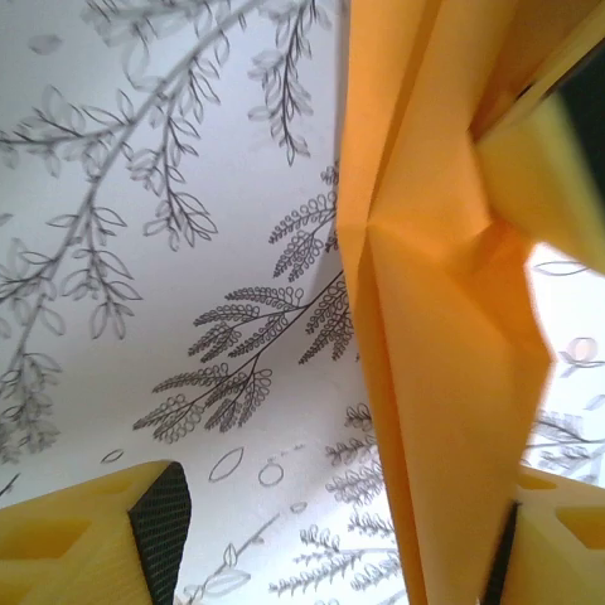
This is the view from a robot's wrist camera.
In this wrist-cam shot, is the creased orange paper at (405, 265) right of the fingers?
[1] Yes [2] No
[1]

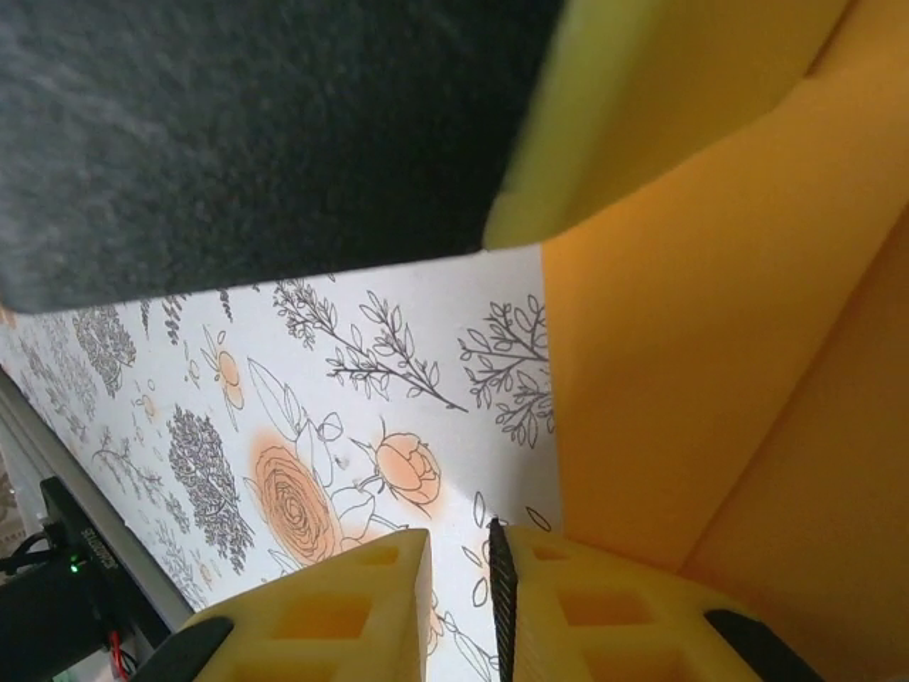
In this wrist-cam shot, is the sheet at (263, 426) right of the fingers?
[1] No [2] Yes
[1]

